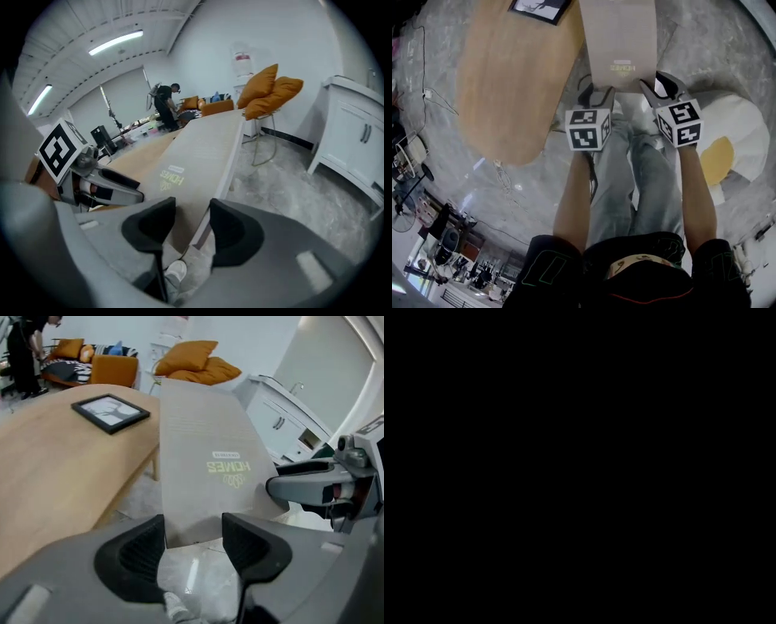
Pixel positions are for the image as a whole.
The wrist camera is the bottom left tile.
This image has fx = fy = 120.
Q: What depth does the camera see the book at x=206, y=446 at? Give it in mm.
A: 121mm
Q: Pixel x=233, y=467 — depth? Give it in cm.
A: 12.0cm
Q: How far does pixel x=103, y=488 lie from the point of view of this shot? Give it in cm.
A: 16.4cm
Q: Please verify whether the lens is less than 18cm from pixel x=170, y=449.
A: yes
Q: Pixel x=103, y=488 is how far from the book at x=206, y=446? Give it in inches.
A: 6.5in
